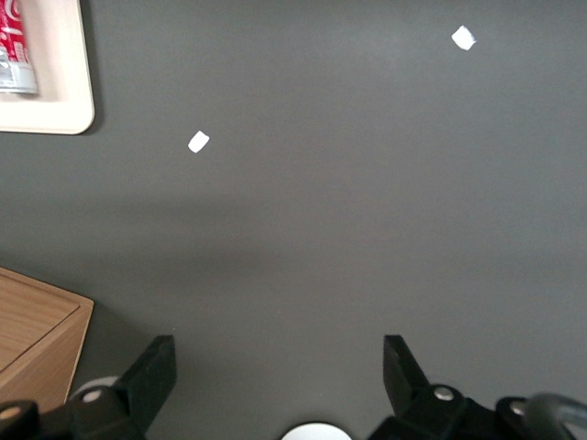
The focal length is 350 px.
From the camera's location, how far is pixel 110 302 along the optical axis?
1.873 ft

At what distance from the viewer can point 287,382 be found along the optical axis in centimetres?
61.7

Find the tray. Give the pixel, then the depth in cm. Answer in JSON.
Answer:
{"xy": [65, 115], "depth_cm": 48.1}

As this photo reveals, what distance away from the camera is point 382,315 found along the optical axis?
576mm

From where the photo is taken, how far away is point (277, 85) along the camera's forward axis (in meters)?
0.471

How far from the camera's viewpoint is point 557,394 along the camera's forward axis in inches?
24.60

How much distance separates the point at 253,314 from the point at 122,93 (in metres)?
0.380

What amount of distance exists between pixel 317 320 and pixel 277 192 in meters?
0.224

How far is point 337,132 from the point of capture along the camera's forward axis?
48.8 cm

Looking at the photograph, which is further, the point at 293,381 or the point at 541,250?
the point at 293,381

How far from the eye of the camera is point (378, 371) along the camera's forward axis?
60.9cm

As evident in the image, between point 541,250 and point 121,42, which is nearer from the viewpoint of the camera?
point 121,42

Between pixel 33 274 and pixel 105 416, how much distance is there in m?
0.603

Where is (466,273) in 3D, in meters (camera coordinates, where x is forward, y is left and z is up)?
(0.552, -0.265, -0.084)

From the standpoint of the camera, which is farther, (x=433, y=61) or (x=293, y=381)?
(x=293, y=381)

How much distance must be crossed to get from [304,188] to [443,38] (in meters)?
0.267

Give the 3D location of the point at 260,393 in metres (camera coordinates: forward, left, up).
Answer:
(0.624, 0.065, -0.308)

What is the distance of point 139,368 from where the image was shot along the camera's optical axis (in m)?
0.113
